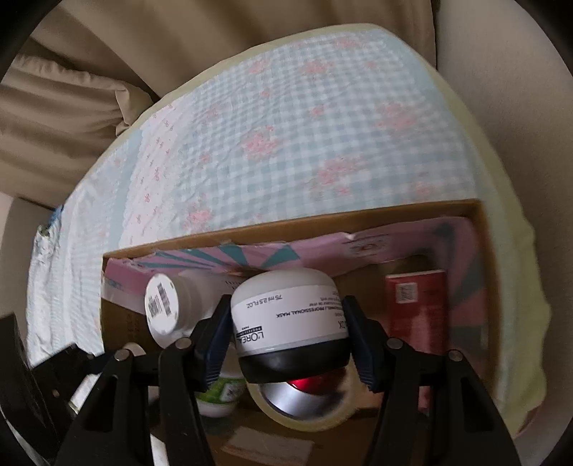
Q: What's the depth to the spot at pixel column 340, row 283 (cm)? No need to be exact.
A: 17 cm
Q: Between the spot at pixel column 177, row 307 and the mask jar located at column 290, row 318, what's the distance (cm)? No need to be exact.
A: 7 cm
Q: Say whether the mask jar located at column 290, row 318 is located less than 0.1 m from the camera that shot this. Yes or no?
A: Yes
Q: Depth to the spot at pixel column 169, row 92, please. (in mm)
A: 473 mm
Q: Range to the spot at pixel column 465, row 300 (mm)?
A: 84 mm
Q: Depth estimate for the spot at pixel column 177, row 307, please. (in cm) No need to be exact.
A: 11 cm
